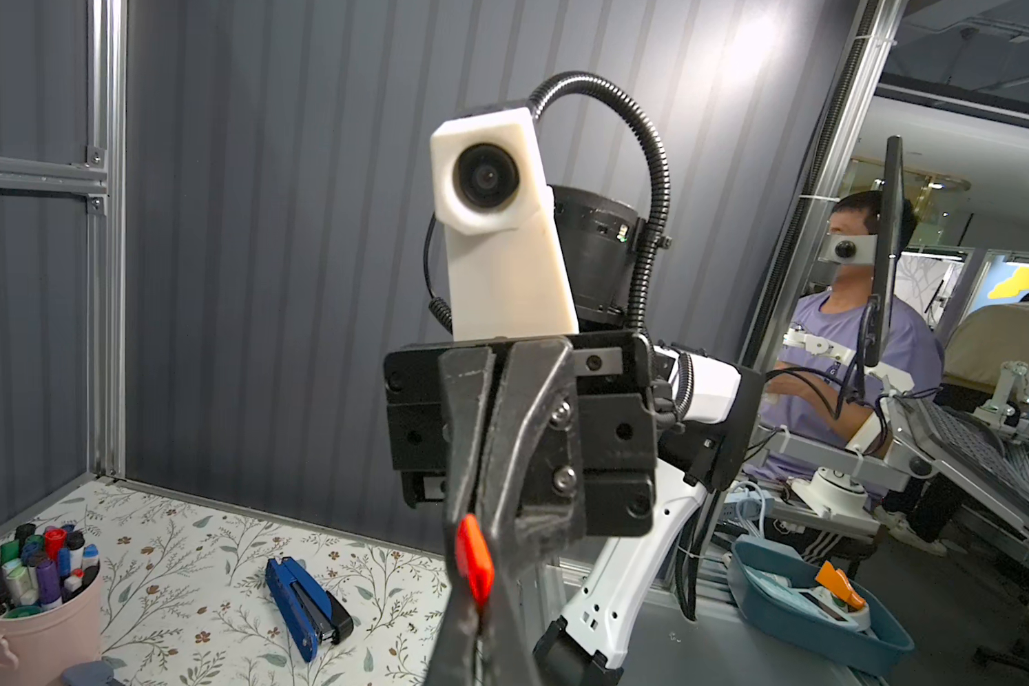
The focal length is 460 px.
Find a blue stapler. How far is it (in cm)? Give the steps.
Position in the image: (315, 617)
Opposite edges: (279, 562), (329, 641)
Apparent size = √((329 − 279)² + (641 − 562)²) = 93 px
Physical size ≈ 12.5 cm
Depth = focal length × physical size / apparent size = 460 × 12.5 / 93 = 61.8 cm
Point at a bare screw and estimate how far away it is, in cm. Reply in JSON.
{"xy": [563, 479], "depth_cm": 14.9}
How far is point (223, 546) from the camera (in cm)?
69.1
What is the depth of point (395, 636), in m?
0.614
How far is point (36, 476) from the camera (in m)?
0.709
